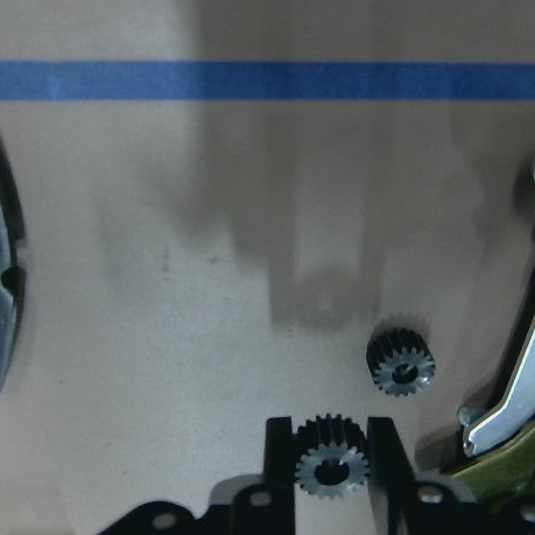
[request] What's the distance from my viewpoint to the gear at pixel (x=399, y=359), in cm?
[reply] 17.8cm, roughly.
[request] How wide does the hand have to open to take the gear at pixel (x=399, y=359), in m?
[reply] Best guess: 0.021m.
